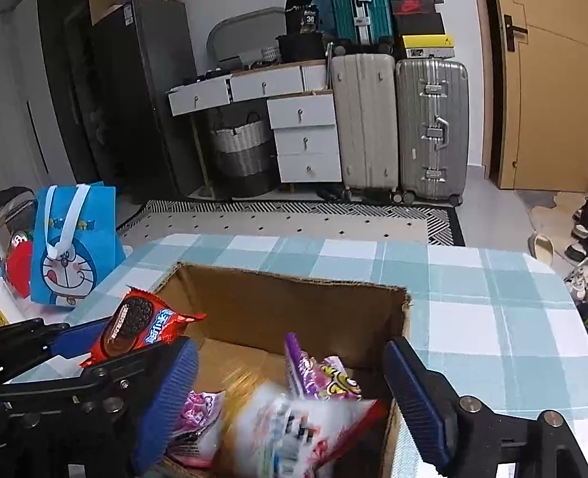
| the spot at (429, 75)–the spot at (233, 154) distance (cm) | 131.8 |
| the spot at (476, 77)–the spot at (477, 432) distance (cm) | 228.2 |
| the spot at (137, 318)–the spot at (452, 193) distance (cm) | 180.0 |
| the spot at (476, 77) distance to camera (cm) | 164.0 |
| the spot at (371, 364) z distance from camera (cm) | 26.2 |
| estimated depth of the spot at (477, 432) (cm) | 5.9 |
